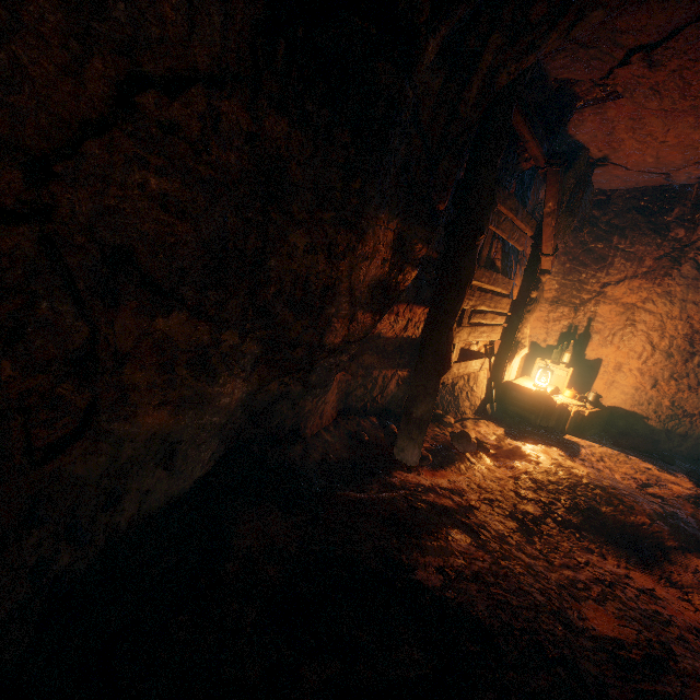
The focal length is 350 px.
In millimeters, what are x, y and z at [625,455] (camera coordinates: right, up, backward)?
(4160, -1596, -5293)

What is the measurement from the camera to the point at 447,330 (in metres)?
3.73

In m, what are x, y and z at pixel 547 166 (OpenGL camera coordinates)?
(2.61, 2.42, -4.63)

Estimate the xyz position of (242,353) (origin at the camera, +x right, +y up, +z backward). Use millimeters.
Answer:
(-949, -34, -3082)

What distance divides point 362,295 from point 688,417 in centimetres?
663

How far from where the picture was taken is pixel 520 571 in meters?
2.71

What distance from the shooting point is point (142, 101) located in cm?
177

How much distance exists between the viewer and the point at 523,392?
6246 millimetres

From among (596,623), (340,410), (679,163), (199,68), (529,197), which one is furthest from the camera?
(529,197)

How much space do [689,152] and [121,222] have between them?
6929mm

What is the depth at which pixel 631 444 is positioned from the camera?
19.3 ft

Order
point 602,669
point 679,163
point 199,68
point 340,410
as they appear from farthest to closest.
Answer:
point 679,163 → point 340,410 → point 602,669 → point 199,68

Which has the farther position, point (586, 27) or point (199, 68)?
point (586, 27)

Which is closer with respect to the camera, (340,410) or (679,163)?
(340,410)

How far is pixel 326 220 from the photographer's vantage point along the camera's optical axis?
2.95 meters

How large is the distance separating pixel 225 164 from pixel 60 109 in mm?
844

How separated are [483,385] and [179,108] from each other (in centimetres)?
568

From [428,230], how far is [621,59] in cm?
251

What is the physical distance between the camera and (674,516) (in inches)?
152

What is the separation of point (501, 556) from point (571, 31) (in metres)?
4.35

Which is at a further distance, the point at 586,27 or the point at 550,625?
the point at 586,27

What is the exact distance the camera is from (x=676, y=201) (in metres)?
6.22

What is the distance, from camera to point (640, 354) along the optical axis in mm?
6484
